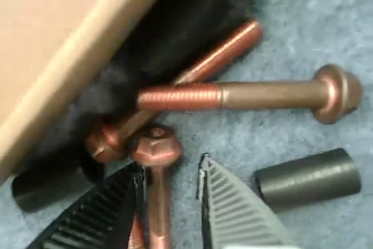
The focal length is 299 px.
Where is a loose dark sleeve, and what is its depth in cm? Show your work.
Location: (307, 178)
Opposite edges: (301, 157), (312, 202)
Size in pixels = sqrt((312 - 301)^2 + (202 - 157)^2) = 46 px
True size: about 1.7 cm
Distance from the camera = focal length * true size / size in pixels = 299 * 1.7 / 46 = 11.1 cm
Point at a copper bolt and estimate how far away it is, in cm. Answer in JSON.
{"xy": [158, 213], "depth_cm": 12.7}
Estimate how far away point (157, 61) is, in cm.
10.1
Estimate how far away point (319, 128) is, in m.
0.119
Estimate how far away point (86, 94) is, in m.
0.123
